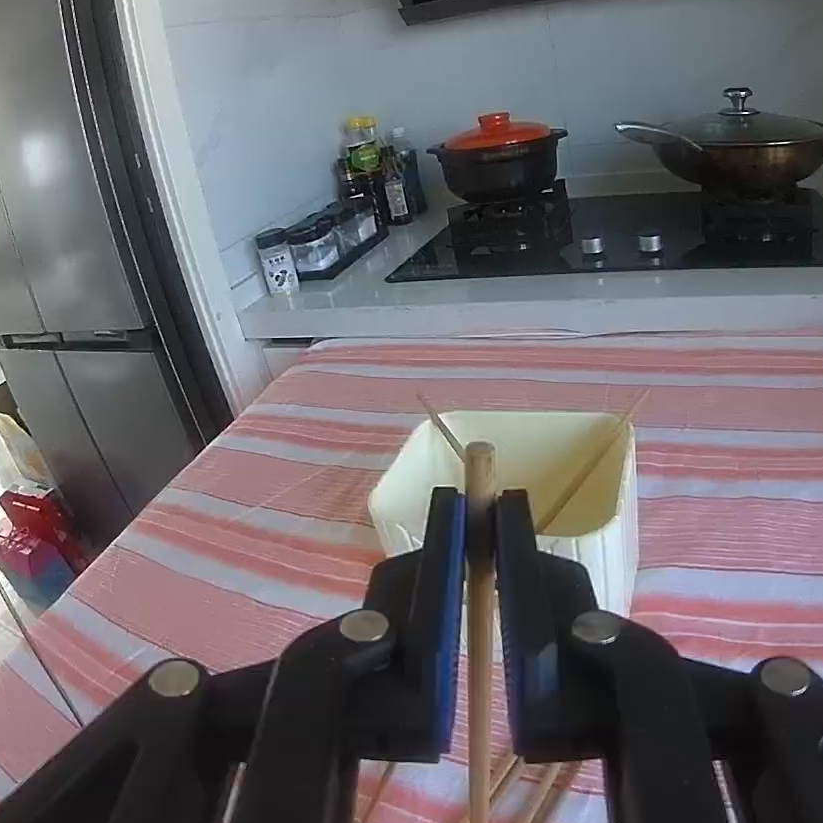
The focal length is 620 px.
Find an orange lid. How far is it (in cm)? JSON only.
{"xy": [496, 134], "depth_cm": 101.4}
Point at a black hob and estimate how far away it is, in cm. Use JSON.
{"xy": [632, 243], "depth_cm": 94.8}
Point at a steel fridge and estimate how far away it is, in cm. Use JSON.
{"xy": [27, 170], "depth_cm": 97.2}
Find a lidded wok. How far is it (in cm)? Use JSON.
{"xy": [737, 145], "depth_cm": 79.9}
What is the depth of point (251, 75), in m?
1.01
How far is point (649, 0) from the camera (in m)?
1.08
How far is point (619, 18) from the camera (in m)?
1.12
